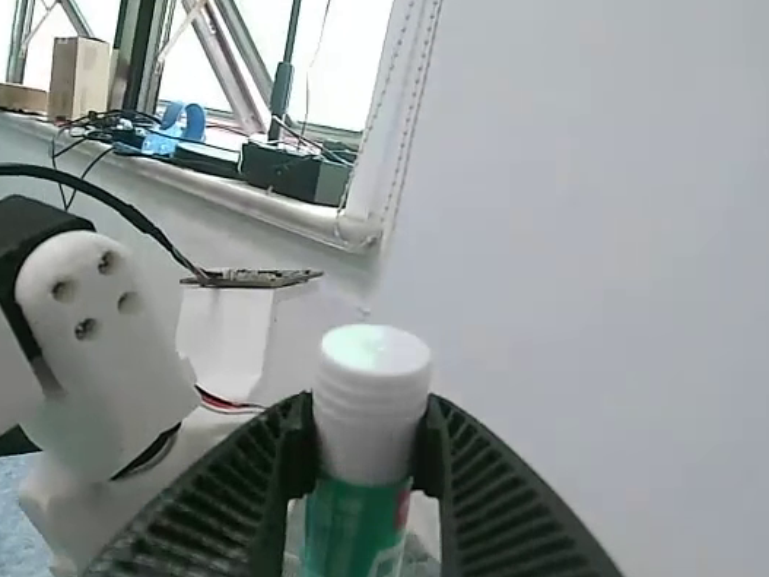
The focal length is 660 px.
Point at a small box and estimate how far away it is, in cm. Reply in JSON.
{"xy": [79, 88], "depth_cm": 130.4}
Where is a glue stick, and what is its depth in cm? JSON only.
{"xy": [374, 368], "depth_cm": 11.6}
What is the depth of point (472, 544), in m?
0.089
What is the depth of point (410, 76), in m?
0.664
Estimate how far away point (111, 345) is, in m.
0.159
